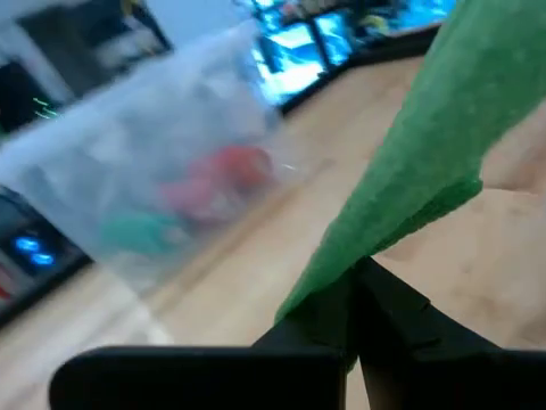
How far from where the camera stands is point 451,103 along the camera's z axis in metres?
0.071

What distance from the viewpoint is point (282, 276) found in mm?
285

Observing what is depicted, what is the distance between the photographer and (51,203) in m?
0.297

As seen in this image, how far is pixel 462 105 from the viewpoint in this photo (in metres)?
0.071

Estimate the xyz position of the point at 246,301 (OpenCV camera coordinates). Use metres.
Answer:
(-0.020, 0.073, 0.282)

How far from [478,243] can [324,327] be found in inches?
6.63

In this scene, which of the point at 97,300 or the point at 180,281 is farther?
the point at 97,300

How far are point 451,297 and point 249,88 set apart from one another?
0.274 meters

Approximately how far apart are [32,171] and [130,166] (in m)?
0.068

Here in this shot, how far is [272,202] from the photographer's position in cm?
38.3

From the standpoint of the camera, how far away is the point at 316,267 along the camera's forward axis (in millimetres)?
83

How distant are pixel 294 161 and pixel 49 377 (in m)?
0.296

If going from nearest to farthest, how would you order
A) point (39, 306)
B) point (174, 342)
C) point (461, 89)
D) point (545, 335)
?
point (461, 89)
point (545, 335)
point (174, 342)
point (39, 306)

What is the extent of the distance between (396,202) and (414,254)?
0.149 meters

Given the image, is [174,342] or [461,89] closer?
[461,89]

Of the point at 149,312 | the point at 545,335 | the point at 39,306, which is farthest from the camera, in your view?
the point at 39,306

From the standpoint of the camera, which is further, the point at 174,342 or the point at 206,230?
the point at 206,230

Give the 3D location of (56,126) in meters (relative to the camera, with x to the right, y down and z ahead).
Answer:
(-0.162, -0.058, 0.289)

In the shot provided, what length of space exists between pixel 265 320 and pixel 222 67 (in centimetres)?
22.8

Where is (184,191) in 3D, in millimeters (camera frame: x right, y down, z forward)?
(-82, -12, 357)

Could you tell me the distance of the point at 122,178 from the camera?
1.054ft

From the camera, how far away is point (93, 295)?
40.0 cm

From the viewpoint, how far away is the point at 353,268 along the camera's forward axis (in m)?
0.091
